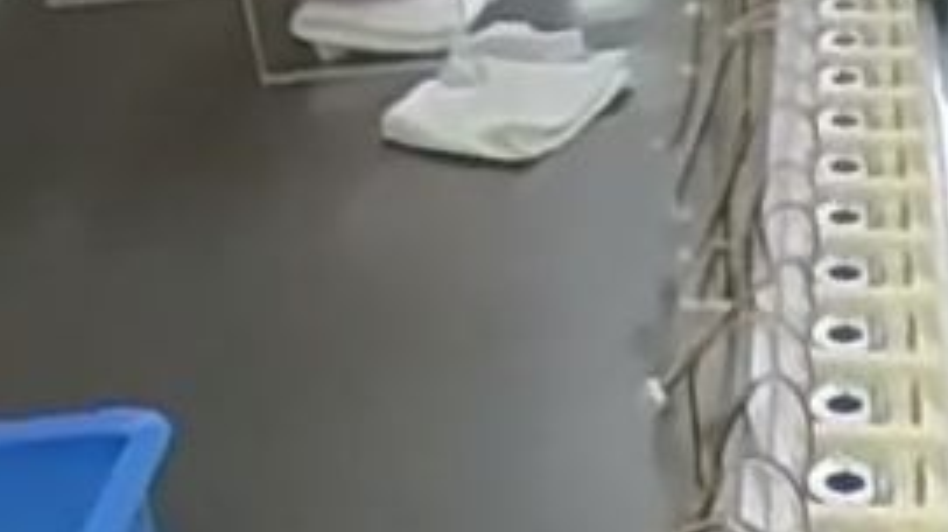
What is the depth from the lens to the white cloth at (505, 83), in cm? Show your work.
Edges: (380, 130), (626, 52)
Actual size across the line of sight ~ 16.9 cm
Apparent size = sqrt((626 - 380)**2 + (130 - 52)**2) = 258 px
Focal length ~ 2070 px
Depth = focal length * actual size / apparent size = 2070 * 16.9 / 258 = 135.6 cm
